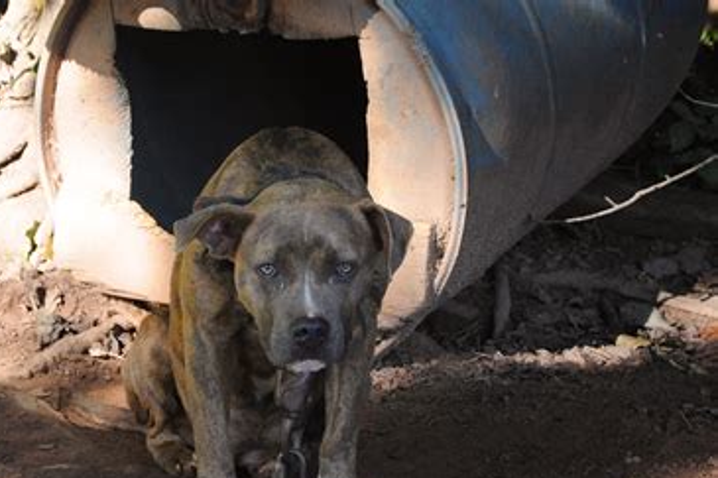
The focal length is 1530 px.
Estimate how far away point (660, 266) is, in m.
7.277
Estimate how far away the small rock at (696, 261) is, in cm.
729.1
